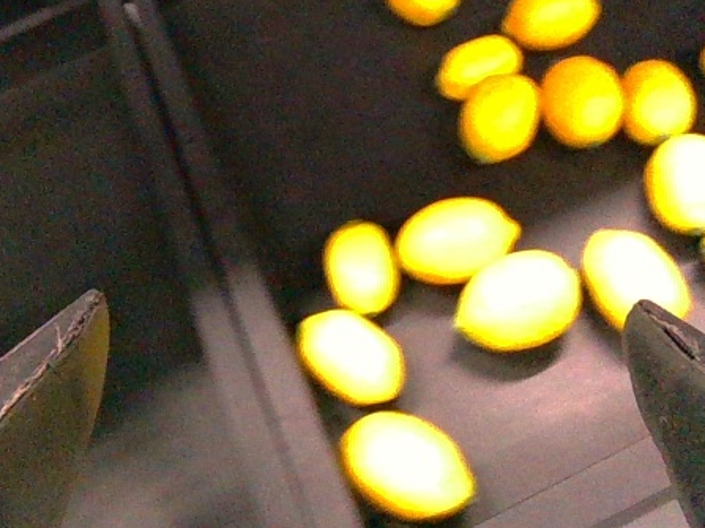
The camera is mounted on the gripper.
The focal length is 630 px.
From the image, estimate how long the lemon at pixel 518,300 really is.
roughly 3.6 in
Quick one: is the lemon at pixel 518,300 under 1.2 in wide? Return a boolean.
false
